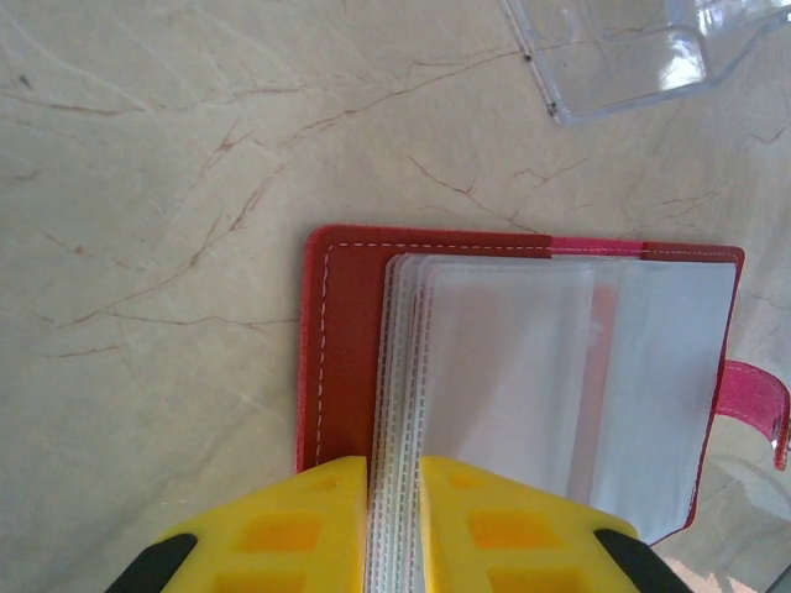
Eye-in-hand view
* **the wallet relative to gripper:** Right by 0.038 m; up by 0.008 m; forward by 0.028 m
